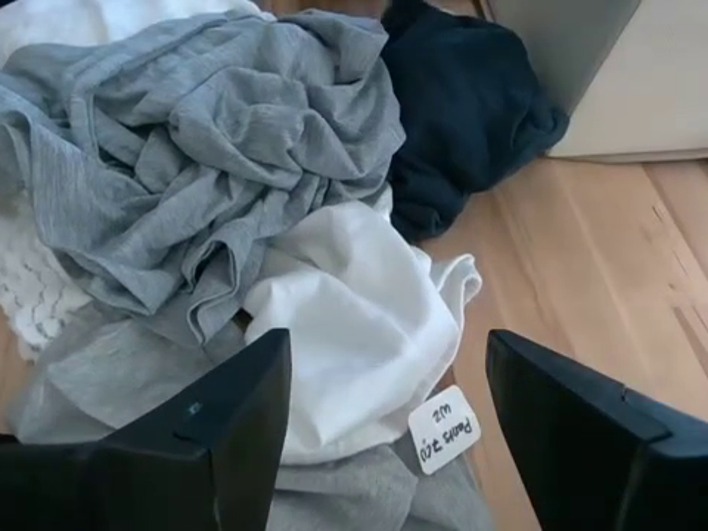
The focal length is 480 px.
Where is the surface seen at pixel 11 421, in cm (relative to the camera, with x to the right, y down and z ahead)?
(-17.8, 8.1, 24.5)

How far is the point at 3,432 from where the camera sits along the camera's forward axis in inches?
10.08

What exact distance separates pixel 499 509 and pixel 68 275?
0.887 feet

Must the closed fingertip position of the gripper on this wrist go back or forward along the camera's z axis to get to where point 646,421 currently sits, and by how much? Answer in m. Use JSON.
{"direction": "back", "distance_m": 0.044}

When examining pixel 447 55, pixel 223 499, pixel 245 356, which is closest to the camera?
pixel 223 499

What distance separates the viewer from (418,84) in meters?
0.345

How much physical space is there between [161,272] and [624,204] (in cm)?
36.6

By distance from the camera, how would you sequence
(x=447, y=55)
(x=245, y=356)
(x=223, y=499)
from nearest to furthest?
(x=223, y=499) < (x=245, y=356) < (x=447, y=55)

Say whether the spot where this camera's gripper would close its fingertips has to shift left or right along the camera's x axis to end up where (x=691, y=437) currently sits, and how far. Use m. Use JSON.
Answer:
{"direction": "right", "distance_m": 0.033}

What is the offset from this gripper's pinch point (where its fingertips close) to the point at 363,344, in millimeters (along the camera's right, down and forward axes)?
(-6, 20, 124)

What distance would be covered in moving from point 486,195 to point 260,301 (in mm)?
217

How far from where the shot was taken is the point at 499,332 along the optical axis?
10.6cm

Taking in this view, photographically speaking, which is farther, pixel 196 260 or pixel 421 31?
pixel 421 31

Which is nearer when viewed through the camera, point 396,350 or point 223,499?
point 223,499

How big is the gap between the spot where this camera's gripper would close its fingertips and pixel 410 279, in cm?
14.2

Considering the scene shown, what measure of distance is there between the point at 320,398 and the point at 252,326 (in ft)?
0.224

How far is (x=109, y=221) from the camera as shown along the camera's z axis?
0.259 m

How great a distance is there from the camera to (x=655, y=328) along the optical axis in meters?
0.343

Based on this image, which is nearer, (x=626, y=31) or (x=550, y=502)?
(x=550, y=502)

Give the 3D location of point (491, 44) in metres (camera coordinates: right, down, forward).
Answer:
(0.105, -0.167, 0.361)

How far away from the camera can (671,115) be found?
15.01 inches

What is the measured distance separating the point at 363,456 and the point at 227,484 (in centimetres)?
18.7

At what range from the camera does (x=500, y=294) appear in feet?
1.119

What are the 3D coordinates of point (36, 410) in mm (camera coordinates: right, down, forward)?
(-159, 73, 237)

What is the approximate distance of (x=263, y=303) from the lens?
10.11 inches

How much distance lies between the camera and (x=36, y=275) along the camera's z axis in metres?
0.263

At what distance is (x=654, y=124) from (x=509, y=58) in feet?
0.453
